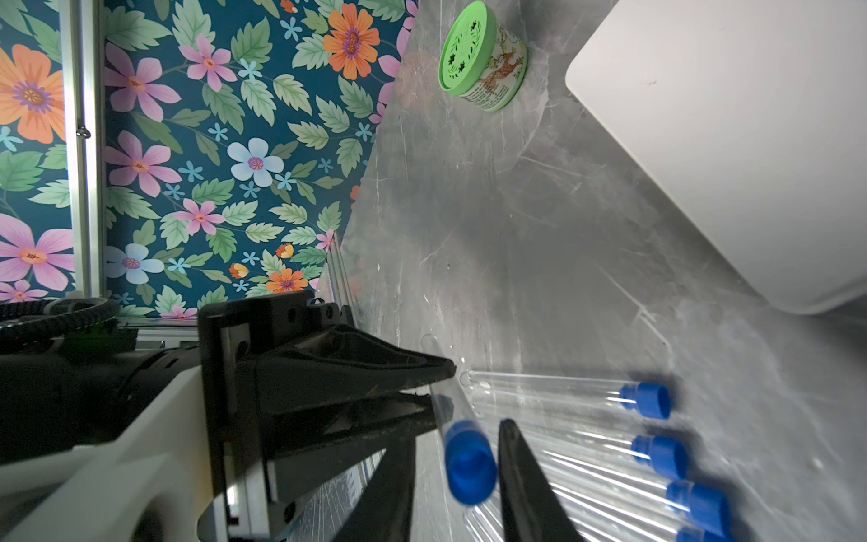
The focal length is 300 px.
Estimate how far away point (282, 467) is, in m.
0.13
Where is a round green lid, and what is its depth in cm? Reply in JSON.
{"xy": [468, 49], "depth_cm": 25.3}
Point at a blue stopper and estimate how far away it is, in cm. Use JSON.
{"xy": [669, 460], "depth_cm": 13.8}
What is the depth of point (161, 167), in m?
0.54
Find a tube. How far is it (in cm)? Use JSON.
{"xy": [471, 464], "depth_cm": 8.4}
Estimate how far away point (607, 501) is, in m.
0.17
